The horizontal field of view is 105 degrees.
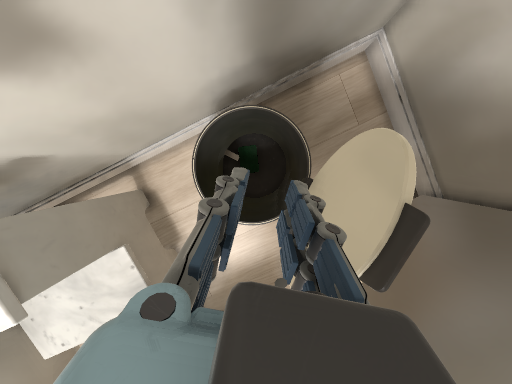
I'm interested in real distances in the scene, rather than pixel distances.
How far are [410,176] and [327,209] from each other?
12.0cm

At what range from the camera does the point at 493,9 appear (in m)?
0.367

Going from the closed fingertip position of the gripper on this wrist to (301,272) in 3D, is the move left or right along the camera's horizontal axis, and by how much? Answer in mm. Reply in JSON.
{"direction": "right", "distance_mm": 19}

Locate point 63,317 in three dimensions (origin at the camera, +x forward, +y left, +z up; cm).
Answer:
(56.8, 55.4, -36.1)

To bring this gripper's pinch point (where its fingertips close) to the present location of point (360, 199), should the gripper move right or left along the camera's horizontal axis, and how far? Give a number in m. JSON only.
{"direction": "right", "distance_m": 0.110}

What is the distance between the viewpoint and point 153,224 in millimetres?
787

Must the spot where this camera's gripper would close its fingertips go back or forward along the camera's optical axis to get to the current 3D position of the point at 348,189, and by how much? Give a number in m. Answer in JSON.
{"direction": "forward", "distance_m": 0.104}

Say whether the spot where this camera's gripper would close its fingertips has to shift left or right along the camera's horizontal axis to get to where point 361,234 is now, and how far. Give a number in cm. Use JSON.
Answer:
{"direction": "right", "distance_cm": 9.6}

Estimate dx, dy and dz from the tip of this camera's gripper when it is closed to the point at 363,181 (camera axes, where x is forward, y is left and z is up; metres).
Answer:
(0.081, -0.119, 0.028)

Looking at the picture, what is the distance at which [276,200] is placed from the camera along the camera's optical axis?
0.568m

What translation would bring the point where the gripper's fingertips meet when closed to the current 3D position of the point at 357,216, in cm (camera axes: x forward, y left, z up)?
(6.1, -10.2, -1.1)

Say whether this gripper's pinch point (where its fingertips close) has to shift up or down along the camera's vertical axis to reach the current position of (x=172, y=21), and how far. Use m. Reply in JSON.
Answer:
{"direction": "up", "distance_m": 0.233}

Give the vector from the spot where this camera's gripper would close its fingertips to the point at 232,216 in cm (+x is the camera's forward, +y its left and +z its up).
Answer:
(-4.6, 1.8, 0.3)

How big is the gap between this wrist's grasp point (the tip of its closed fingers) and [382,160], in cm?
15.5

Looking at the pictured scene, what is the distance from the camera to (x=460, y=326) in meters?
0.302

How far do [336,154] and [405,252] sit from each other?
9.09 inches

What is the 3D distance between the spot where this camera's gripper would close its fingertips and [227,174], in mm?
596

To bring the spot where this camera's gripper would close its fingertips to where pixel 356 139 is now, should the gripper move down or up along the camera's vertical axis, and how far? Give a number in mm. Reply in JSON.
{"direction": "up", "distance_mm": 95}

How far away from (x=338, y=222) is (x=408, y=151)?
4.01 inches

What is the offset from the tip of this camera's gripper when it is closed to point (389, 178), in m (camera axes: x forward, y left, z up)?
(0.042, -0.123, 0.028)
